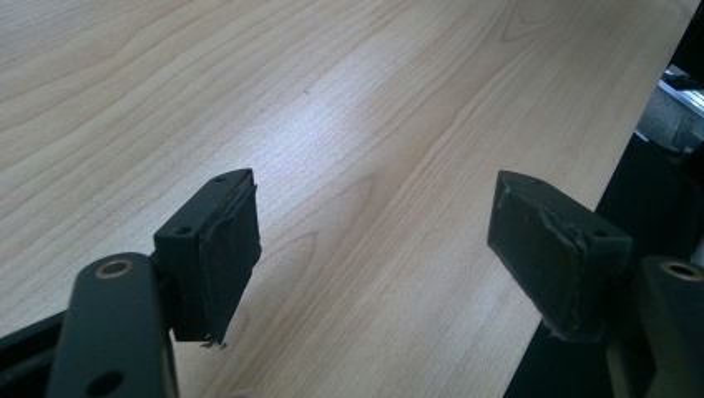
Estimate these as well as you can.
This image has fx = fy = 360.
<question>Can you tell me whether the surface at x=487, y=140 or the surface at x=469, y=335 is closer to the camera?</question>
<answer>the surface at x=469, y=335</answer>
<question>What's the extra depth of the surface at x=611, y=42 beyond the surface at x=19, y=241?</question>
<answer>13.4 cm</answer>
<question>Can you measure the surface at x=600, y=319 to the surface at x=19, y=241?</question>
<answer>17.6 cm</answer>
